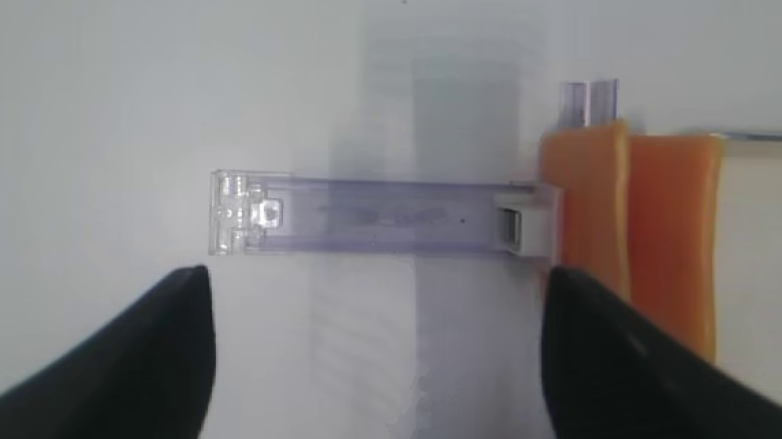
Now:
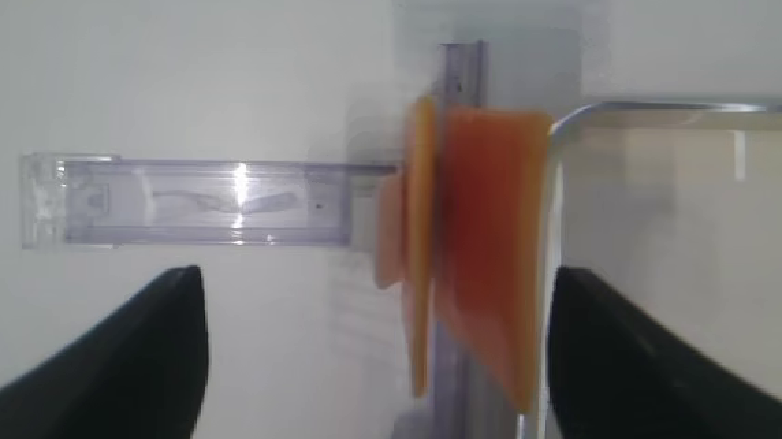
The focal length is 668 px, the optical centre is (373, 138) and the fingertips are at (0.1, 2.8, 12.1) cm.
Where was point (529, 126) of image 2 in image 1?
[707, 148]
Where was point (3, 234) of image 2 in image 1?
[190, 242]
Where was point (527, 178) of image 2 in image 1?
[708, 189]
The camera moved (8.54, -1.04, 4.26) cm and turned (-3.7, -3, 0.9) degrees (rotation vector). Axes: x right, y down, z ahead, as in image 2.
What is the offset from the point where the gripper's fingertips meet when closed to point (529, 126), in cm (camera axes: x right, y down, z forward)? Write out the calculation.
In image 1: (707, 148)
Lens distortion: small
Without the rotation = (707, 148) rotated by (3.7, 3, -0.9) degrees = (752, 99)
Parallax in x = 752 − 529 = 223 px
Pixels from centre = 752 − 373 = 379 px
Depth = (focal length × move right − pixels from centre × move ahead) ÷ parallax = (668 × 8.54 − 379 × 4.26) ÷ 223 = (5704.72 − 1614.54) ÷ 223 = 4090.18 ÷ 223 = 18.3 cm
Right of the camera = (x − centre x) × depth ÷ focal length = (529 − 373) × 18.3 ÷ 668 = 4.3 cm
Down from the camera = (y − centre y) × depth ÷ focal length = (126 − 138) × 18.3 ÷ 668 = -0.3 cm
Offset = (right, down, depth) − fingertips = (4.3, -0.3, 18.3) − (0.1, 2.8, 12.1) = (4.2, -3.1, 6.2) cm
Would the fingertips close on that exact spot? no
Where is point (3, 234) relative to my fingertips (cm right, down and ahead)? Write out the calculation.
In image 1: (190, 242)
Lens distortion: small
Without the rotation = (190, 242) rotated by (3.7, 3, -0.9) degrees = (230, 200)
Parallax in x = 230 − 3 = 227 px
Pixels from centre = 230 − 373 = -143 px
Depth = (focal length × move right − pixels from centre × move ahead) ÷ parallax = (668 × 8.54 − (-143) × 4.26) ÷ 227 = (5704.72 − (-609.18)) ÷ 227 = 6313.9 ÷ 227 = 27.8 cm
Right of the camera ≈ -15.2 cm
Down from the camera ≈ 3.9 cm
Offset = (right, down, depth) − fingertips = (-15.2, 3.9, 27.8) − (0.1, 2.8, 12.1) = (-15.3, 1.1, 15.7) cm
Would the fingertips close on that exact spot? no
